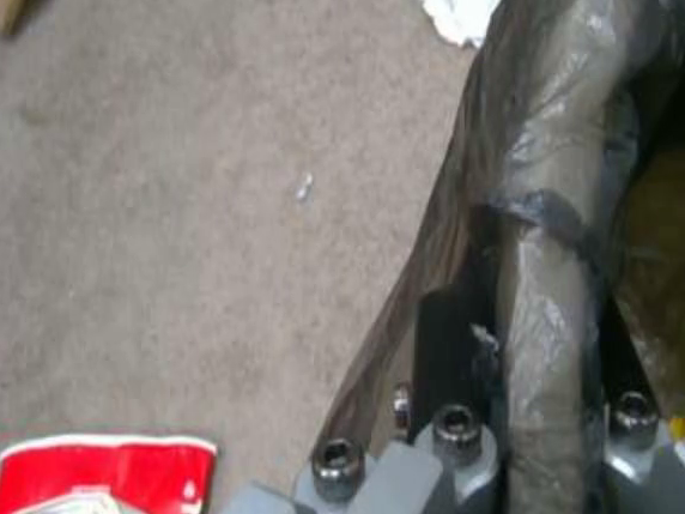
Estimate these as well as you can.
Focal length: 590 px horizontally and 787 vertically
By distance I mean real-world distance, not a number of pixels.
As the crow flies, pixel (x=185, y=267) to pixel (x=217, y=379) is 98 mm.
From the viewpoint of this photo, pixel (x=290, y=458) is 502 mm away.
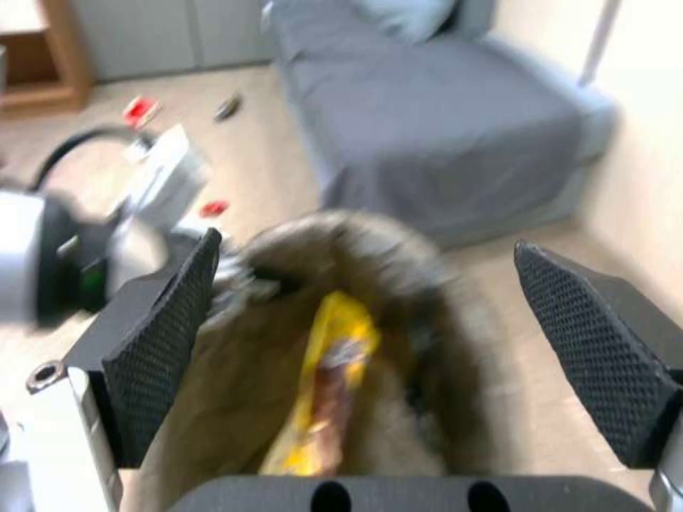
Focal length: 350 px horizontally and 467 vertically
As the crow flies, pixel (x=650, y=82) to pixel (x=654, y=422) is 1054 mm.
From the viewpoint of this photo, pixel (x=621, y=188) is 921 mm away.
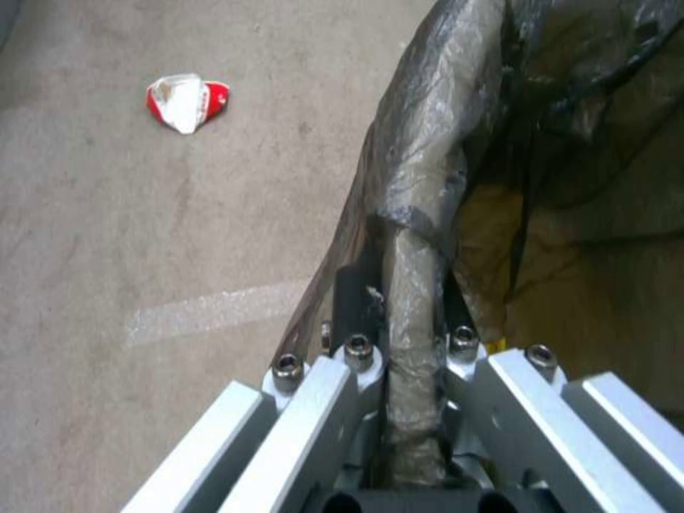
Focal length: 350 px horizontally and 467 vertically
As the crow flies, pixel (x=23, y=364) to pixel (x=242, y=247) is 301 mm.
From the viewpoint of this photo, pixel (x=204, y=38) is 849 mm away.
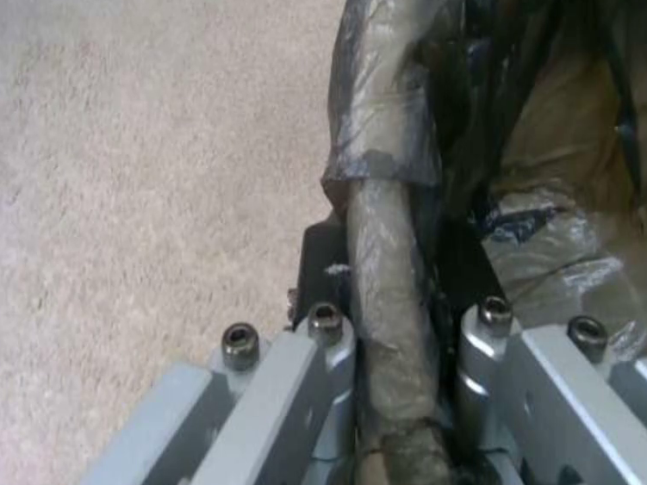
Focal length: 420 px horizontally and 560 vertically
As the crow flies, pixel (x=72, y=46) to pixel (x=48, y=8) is 50 mm.
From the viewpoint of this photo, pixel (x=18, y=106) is 387 mm away.
